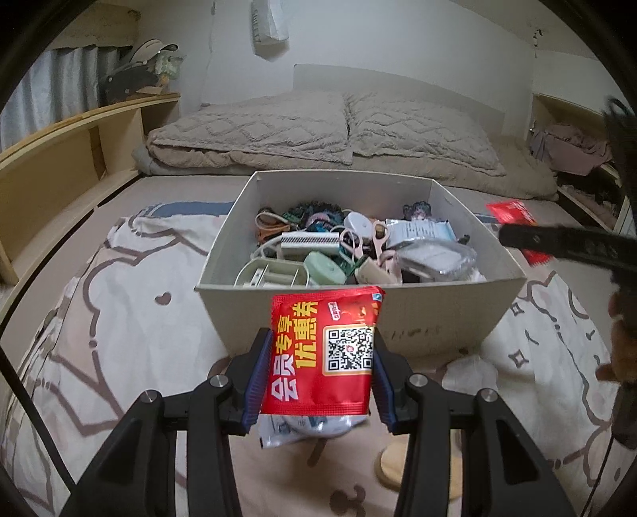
At what distance from the camera does pixel [454, 397] appear? Measure in cm. Just the number.
Answer:
6.6
The box at [438, 318] — depth? Measure in cm. Just the number.
Answer:
19.9
Is pixel [289, 201] set back farther from the camera than the red coupon sachet at [323, 350]? True or false?
Answer:
True
How long would a straight line from the red coupon sachet at [323, 350] to the box at [438, 318] be? Measure in cm. Just the number.
Answer:
14.4
Please report the distance between the lens and pixel [112, 287]. Measure in cm. Just the number.
Answer:
27.4
Can you measure pixel [289, 201] to pixel [131, 325]? Measure in cm. Just the number.
Answer:
30.6
